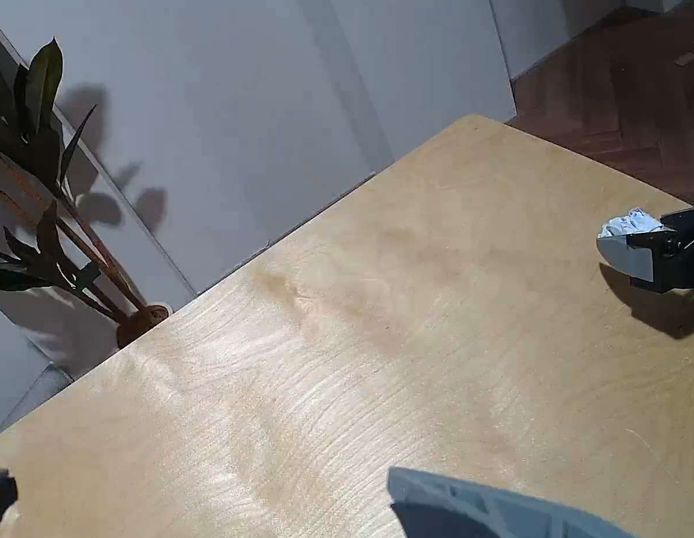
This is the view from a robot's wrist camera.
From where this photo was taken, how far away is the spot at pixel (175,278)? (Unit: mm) around 1737 mm
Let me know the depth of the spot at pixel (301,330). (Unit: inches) around 23.6 in
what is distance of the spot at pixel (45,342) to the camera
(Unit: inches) around 63.3 in
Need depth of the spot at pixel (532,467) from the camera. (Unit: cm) around 41.9 cm
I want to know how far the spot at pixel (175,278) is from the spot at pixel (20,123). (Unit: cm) around 67.2 cm
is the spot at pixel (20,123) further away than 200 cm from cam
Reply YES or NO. NO
